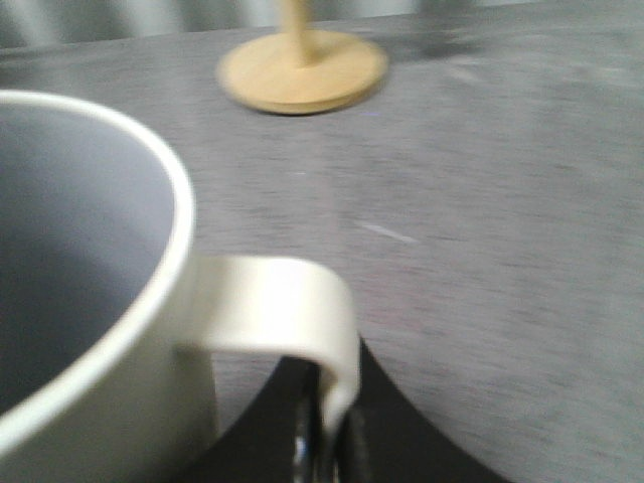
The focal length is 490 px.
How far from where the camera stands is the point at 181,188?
0.250 ft

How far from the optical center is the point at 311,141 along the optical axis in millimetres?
334

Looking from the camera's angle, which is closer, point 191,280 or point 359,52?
point 191,280

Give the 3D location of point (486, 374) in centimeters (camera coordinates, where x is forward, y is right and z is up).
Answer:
(19.3, 6.5, -5.6)

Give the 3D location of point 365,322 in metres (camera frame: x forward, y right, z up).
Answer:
(0.217, 0.021, -0.041)

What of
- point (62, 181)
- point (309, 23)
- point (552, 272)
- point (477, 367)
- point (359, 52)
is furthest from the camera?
point (359, 52)

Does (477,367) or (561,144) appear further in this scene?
(561,144)

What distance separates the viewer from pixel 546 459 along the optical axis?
0.169m

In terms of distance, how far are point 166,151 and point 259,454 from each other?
4.9cm

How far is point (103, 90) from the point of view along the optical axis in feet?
1.387

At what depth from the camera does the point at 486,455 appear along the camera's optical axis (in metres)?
0.171

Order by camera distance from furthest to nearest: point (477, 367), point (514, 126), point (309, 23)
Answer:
point (309, 23) > point (514, 126) > point (477, 367)

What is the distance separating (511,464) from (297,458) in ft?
0.433

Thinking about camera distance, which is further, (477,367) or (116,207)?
(477,367)

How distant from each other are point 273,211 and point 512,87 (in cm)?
21.1

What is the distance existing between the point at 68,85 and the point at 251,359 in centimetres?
34.7

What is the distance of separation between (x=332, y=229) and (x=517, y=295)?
96 millimetres

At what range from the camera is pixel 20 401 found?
133 millimetres

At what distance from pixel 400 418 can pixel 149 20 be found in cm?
54.2

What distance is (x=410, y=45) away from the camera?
1.438 ft

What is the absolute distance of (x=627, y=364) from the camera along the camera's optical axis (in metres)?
0.192

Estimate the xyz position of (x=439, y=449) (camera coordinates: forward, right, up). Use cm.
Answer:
(6.6, 1.6, -2.9)

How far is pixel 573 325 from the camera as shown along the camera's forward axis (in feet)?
0.679
